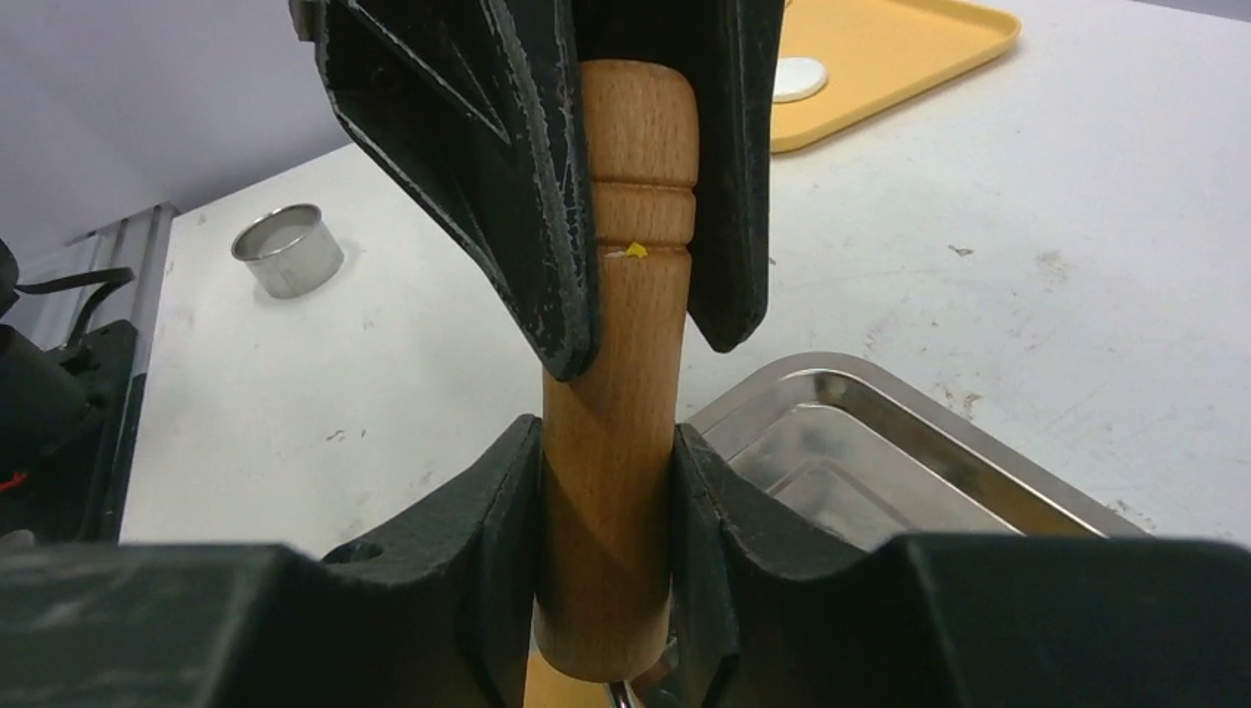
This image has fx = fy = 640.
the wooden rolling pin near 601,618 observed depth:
11.9 cm
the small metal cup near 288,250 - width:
5.3 cm
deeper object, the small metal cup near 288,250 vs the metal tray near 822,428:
the small metal cup
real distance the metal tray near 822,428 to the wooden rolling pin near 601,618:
16.2 cm
